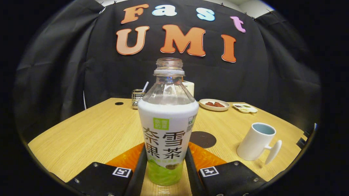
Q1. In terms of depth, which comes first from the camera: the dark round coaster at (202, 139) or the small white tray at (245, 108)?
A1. dark round coaster

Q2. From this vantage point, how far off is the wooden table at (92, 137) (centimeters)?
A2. 22.7

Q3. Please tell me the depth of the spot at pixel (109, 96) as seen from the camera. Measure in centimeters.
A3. 77.2

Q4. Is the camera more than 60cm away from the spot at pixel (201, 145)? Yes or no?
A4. no

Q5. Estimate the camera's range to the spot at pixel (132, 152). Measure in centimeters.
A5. 11.0

